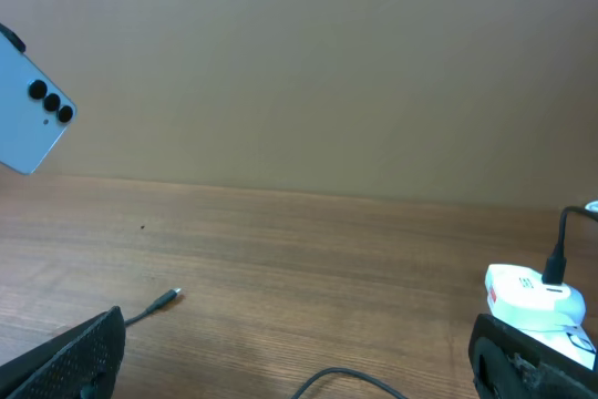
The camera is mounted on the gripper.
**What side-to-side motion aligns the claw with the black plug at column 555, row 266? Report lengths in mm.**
Estimate: 227 millimeters right.

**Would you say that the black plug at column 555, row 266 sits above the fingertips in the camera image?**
Yes.

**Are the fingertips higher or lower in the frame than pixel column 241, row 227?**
The fingertips are lower in the frame.

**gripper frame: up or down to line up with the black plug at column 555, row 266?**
The gripper should go down.

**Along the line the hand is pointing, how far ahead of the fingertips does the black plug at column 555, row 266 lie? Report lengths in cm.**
19.1 centimeters from the fingertips.

